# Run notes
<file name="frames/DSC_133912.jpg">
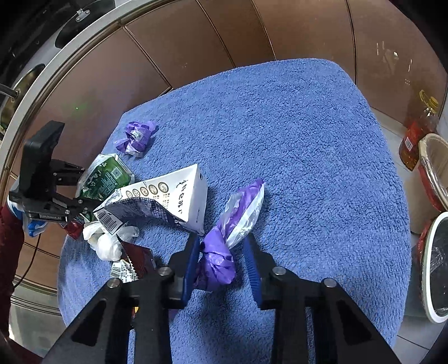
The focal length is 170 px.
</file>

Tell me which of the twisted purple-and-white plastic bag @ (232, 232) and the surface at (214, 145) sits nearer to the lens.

twisted purple-and-white plastic bag @ (232, 232)

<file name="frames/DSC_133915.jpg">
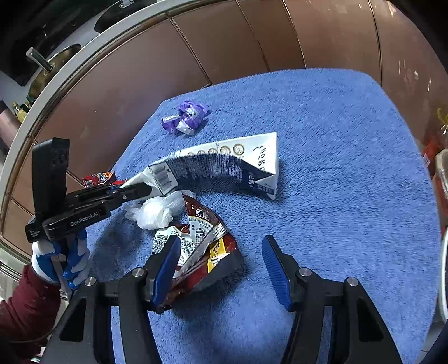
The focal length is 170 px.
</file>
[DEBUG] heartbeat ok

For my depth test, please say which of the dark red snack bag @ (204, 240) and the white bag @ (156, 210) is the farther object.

white bag

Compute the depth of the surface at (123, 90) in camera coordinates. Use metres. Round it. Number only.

0.38

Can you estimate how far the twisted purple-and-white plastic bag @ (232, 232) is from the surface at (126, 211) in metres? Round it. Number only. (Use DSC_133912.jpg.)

0.12

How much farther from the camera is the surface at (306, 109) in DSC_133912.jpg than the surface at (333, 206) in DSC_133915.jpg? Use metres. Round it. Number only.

0.04

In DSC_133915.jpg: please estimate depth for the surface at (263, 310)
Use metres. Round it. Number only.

0.11

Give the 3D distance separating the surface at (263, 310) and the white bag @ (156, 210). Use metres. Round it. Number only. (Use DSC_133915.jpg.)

0.14

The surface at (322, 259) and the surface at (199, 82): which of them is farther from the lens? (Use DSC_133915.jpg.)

surface at (199, 82)

